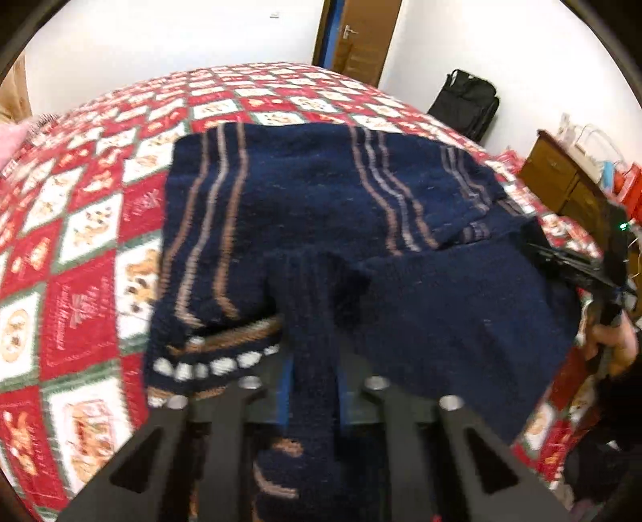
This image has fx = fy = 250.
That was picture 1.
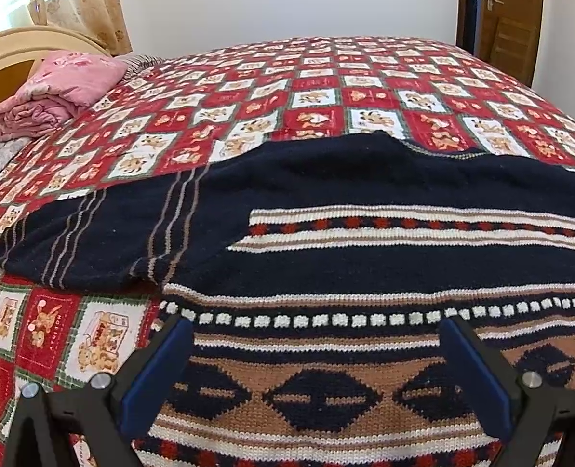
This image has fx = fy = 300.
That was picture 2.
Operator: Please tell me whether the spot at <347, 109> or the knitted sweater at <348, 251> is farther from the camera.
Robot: My answer is the spot at <347, 109>.
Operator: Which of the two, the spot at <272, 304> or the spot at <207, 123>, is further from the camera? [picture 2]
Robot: It's the spot at <207, 123>.
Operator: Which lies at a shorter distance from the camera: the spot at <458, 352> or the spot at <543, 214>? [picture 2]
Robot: The spot at <458, 352> is in front.
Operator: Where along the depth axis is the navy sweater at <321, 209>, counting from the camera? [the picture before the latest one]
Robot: Estimated at 5.9 inches.
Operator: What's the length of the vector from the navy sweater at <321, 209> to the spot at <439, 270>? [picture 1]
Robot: My estimate is 3.6 inches.
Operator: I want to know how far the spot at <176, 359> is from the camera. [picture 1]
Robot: About 3.9 inches from the camera.
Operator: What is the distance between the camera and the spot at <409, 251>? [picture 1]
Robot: 6.4 inches, roughly.
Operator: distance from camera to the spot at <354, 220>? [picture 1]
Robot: Close to 6.1 inches.
